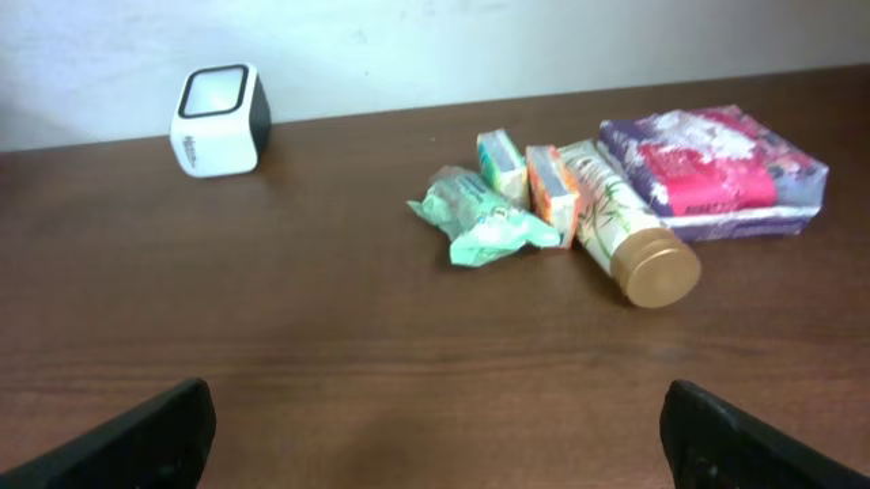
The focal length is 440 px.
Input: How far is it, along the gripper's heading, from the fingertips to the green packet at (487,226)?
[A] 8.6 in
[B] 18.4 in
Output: A
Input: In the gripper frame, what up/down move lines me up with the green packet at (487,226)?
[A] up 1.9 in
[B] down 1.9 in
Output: B
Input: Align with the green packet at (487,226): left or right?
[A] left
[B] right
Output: B
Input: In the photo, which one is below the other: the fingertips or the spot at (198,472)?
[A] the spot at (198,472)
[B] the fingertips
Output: A
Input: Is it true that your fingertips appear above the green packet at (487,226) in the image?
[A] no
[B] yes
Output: A
